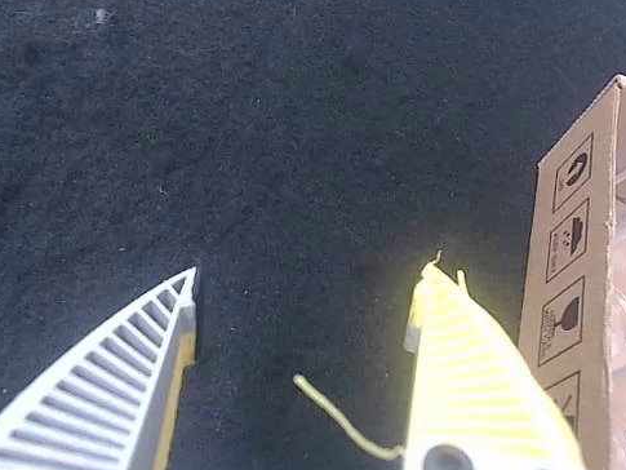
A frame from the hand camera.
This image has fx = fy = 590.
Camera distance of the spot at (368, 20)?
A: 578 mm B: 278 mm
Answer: B
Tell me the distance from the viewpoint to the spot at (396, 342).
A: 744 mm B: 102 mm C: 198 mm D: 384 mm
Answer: C
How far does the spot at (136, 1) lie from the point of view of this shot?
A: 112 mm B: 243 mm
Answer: B
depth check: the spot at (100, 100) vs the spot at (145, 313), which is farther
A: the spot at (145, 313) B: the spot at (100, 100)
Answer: B
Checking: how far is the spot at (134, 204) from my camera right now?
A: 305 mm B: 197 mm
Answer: B
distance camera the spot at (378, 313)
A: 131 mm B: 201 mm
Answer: B
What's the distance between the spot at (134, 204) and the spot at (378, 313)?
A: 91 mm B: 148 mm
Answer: A
